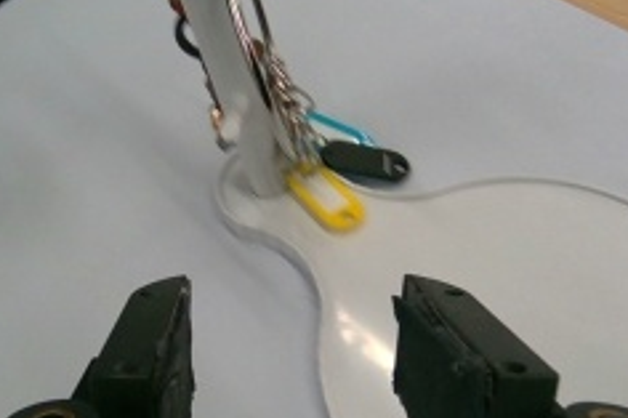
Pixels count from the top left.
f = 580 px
The estimated width of the yellow tag is two centimetres.
